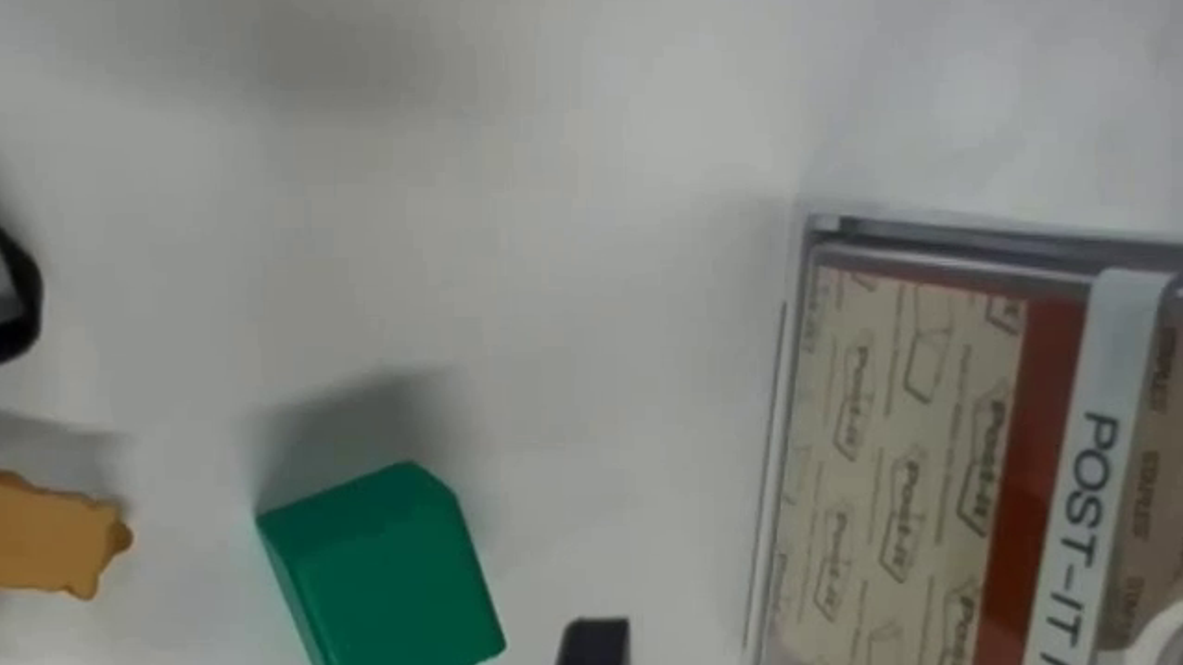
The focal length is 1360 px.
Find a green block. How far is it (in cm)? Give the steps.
Location: (369, 547)
Opposite edges: (295, 620), (474, 554)
Size in the image = sqrt((474 - 295)**2 + (620 - 554)**2) = 191 px
True size ~ 3.1 cm
Depth = focal length * true size / size in the image = 1360 * 3.1 / 191 = 22.1 cm
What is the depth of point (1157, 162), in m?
0.316
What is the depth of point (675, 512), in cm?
27.9
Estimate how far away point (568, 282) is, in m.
0.256
